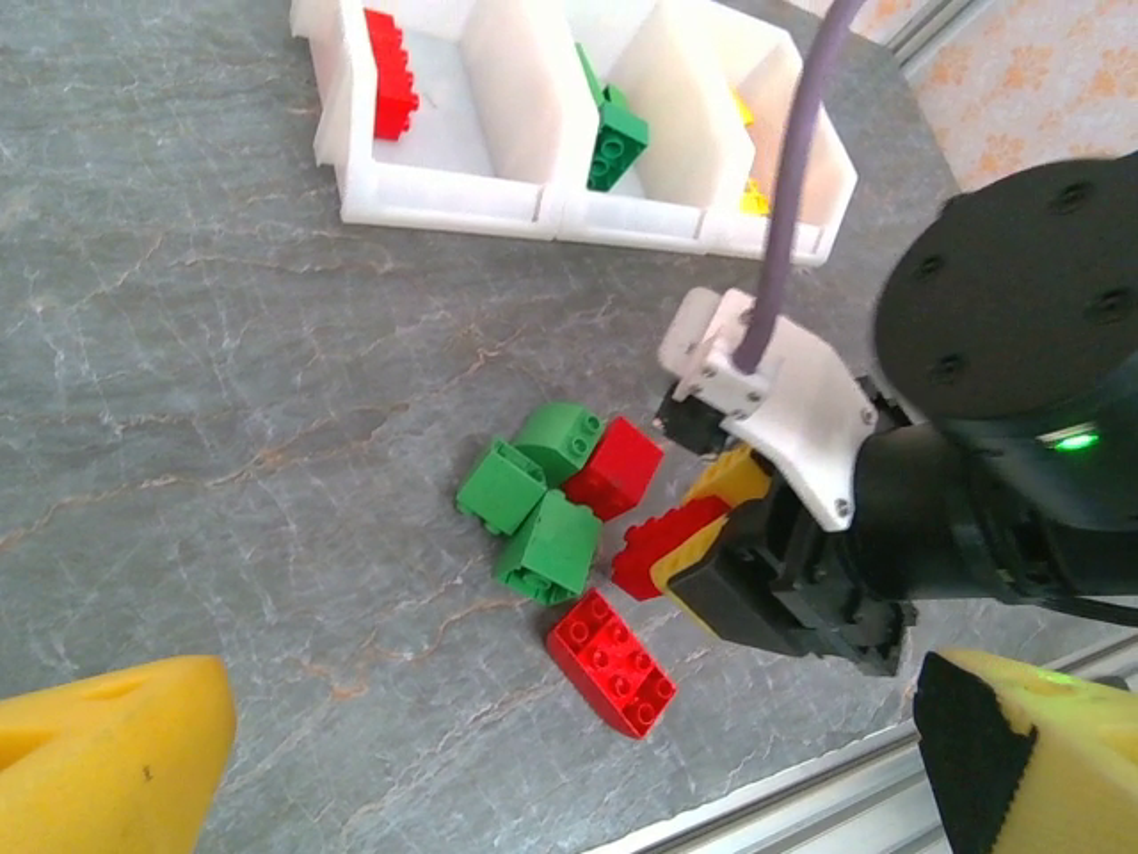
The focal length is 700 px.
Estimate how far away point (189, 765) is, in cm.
8.7
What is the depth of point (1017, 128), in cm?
79.9
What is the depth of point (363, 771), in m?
0.269
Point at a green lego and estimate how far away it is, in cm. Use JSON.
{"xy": [543, 564], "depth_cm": 30.6}
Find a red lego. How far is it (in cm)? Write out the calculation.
Pixel: (591, 644)
Edges: (567, 616), (655, 721)
Size in pixels = √((655 − 567)² + (721 − 616)²) = 137 px
Real size ≈ 6.1 cm
Depth = focal length × real size / size in pixels = 700 × 6.1 / 137 = 31.2 cm
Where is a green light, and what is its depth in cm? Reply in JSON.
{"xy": [1085, 440], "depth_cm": 12.6}
